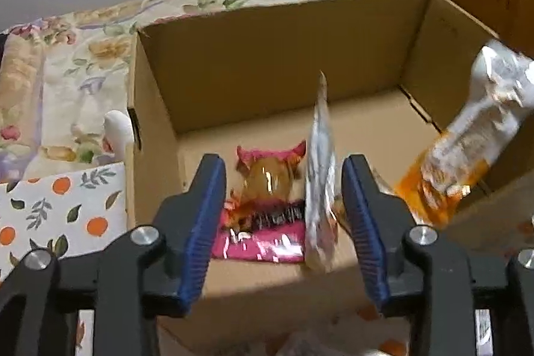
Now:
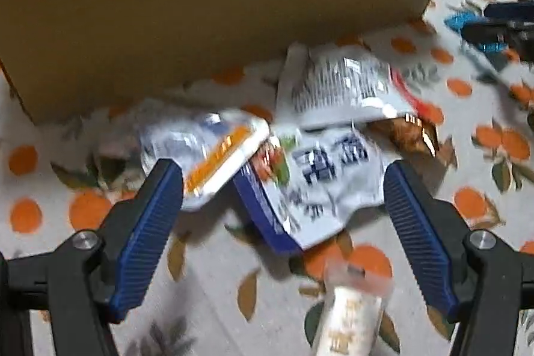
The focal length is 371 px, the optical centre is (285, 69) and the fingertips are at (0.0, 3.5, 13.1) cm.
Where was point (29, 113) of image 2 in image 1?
[188, 347]
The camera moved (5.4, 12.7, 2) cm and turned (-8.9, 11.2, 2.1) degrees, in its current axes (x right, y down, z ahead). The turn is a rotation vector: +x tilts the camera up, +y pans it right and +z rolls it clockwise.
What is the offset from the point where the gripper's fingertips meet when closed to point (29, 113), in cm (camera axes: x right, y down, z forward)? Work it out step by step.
Same point in image 1: (188, 347)
Lens distortion: too large to triangulate
Depth ≈ 16.9 cm
Right of the camera ≈ -14.2 cm
Down from the camera ≈ 2.5 cm
From the fingertips = (right, down, depth) - fingertips = (-14.2, 2.5, 16.9) - (0.0, 3.5, 13.1) = (-14.2, -1.0, 3.8) cm
Is that point where the fingertips would close? no
